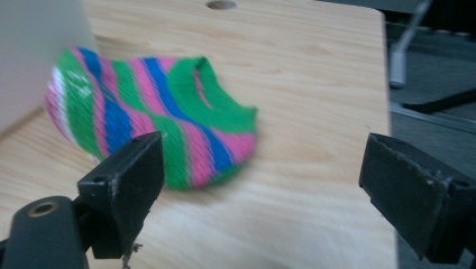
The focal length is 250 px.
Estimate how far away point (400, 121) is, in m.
1.044
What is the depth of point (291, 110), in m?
0.218
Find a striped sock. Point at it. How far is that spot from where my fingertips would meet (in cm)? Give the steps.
Where the fingertips would meet: pixel (256, 148), depth ≈ 11.2 cm
Striped sock: pixel (163, 120), depth ≈ 15.9 cm
Ahead = object depth - fingertip depth = 15.9 - 11.2 = 4.7 cm
Right of the fingertips ≈ -5.7 cm
Down from the fingertips ≈ -1.6 cm
Distance = √(ahead² + right² + down²) = √(4.7² + (-5.7)² + (-1.6)²) = 7.6 cm
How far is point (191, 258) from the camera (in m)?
0.132
